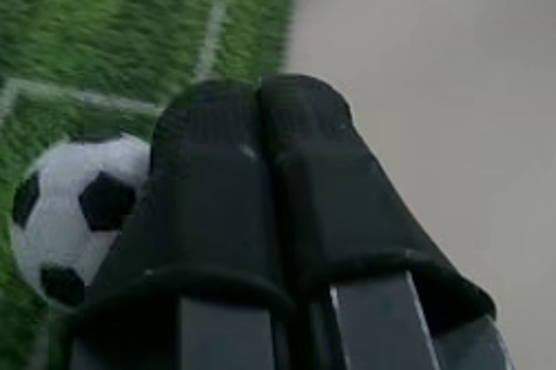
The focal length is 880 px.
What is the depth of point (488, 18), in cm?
17.3
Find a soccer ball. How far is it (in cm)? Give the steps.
Location: (74, 200)
Endpoints: (28, 283), (104, 143)
Span in pixels = sqrt((104 - 28)^2 + (283 - 143)^2) = 159 px
True span ≈ 2.0 cm
Distance = focal length * true span / span in pixels = 880 * 2.0 / 159 = 11.1 cm
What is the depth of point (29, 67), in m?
0.15
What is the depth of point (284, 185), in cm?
7.4
